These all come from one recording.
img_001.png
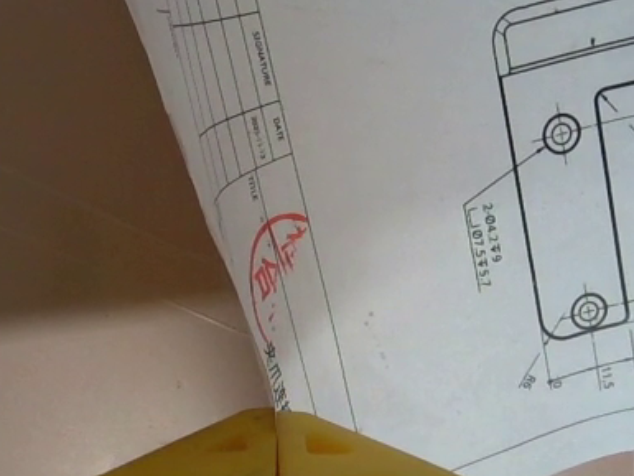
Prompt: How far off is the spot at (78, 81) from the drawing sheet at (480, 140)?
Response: around 3.0 inches

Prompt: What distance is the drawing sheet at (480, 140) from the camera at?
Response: around 5.1 inches

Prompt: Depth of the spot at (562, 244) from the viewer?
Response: around 5.5 inches

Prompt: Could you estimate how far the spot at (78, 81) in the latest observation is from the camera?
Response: around 4.4 inches

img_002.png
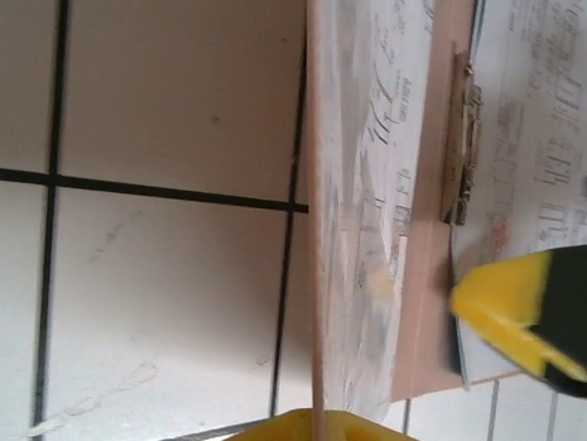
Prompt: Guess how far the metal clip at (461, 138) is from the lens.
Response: around 11.8 inches

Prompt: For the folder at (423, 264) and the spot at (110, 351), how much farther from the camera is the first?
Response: around 4.1 inches

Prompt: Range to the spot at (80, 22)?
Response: around 6.7 inches

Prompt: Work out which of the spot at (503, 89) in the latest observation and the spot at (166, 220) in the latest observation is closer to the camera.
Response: the spot at (166, 220) in the latest observation

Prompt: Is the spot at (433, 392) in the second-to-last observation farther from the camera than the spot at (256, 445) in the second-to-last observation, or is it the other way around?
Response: the spot at (433, 392) in the second-to-last observation

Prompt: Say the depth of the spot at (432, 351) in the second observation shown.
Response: around 11.6 inches

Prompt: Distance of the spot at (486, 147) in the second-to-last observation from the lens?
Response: around 5.1 inches

